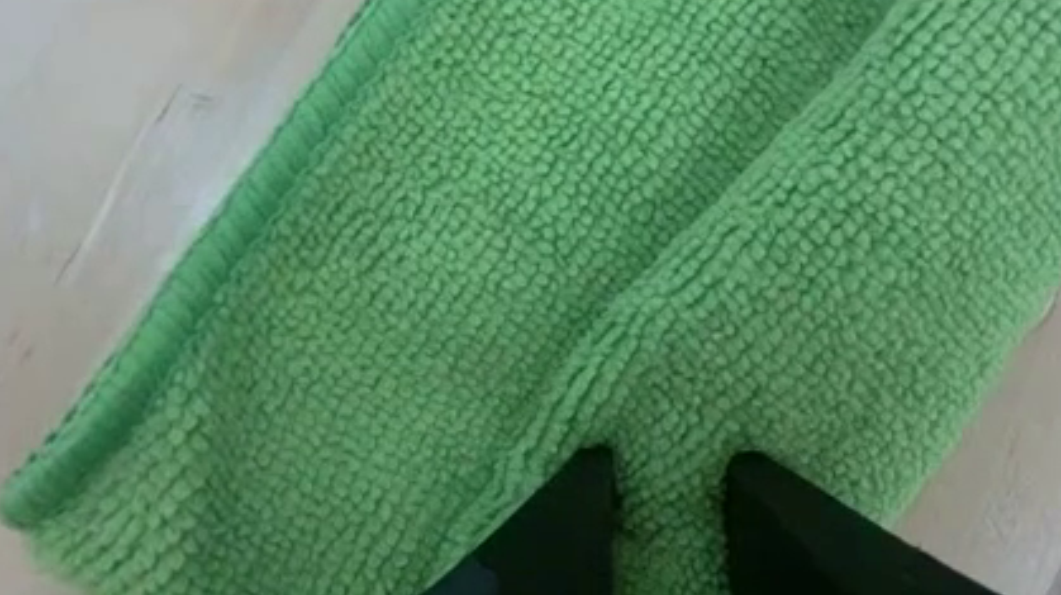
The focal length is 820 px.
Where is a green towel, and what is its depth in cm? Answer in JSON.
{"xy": [659, 429], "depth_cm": 9.7}
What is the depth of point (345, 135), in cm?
9.8
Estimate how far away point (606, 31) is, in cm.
10.0
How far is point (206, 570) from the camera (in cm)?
9.8
